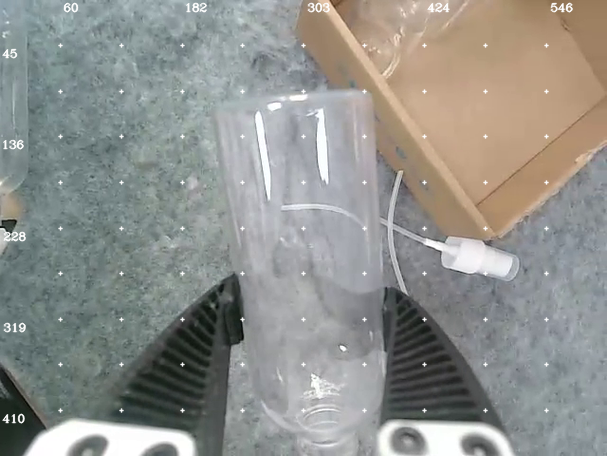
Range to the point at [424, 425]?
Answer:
Depth: 0.078 m.
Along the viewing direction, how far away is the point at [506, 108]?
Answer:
Maybe 0.288 m.
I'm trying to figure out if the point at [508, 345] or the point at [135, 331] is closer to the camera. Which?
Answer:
The point at [135, 331] is closer to the camera.
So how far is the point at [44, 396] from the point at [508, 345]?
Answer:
~0.286 m
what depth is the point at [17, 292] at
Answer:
About 0.237 m from the camera.
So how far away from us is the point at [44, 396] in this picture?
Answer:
Maybe 0.238 m.
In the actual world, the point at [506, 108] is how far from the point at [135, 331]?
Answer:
My estimate is 0.274 m.
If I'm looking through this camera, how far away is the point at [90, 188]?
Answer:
0.245 m.
